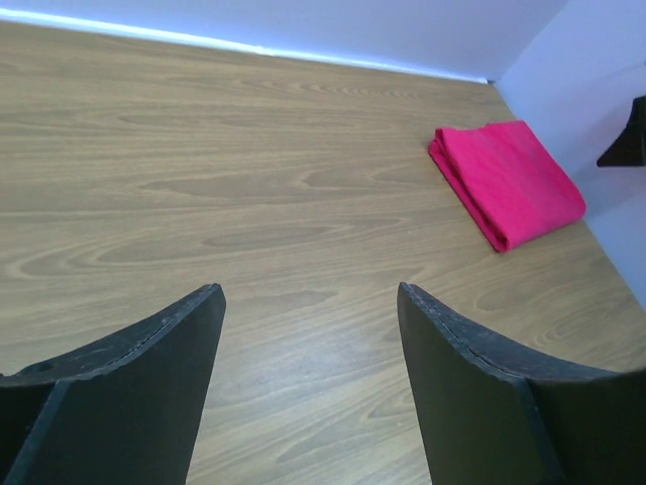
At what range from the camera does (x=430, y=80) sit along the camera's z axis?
75.5 centimetres

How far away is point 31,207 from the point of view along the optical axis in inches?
13.80

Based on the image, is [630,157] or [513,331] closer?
[513,331]

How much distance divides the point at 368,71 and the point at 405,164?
205 millimetres

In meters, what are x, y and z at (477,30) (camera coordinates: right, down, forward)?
(0.284, -0.406, 0.730)

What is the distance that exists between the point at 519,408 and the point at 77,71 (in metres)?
0.538

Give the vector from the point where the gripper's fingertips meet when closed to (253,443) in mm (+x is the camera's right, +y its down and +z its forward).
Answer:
(-55, 148, 182)

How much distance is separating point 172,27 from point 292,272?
379 millimetres

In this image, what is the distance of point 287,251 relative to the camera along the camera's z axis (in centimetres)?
43.7

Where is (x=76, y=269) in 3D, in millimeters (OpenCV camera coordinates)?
(-218, 18, 341)

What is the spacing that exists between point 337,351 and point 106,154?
1.027 ft

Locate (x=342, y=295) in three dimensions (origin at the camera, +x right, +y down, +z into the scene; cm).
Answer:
(1.9, 5.2, 43.8)

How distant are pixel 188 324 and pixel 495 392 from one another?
8.9 cm

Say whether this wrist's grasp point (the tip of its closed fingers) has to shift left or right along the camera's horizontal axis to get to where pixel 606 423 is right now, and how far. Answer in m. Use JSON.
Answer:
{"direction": "right", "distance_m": 0.043}

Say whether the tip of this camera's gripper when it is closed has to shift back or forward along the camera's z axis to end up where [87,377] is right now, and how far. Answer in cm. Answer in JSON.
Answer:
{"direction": "back", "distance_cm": 7.6}

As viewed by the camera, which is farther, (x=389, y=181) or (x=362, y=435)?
(x=389, y=181)

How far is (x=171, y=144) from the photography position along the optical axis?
44.4 centimetres

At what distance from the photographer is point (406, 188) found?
0.569 meters

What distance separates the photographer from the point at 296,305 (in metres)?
0.409

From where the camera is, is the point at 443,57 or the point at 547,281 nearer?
the point at 547,281

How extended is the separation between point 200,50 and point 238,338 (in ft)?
1.330

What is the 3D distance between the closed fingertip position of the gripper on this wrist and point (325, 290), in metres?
0.285

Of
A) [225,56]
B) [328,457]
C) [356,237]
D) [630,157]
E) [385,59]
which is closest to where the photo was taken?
[328,457]

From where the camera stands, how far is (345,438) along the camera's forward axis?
363 millimetres

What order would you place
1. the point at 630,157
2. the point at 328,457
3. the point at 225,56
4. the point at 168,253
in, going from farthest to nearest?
the point at 630,157 > the point at 225,56 > the point at 168,253 > the point at 328,457

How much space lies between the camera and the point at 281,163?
1.629 feet

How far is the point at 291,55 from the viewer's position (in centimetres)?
61.7
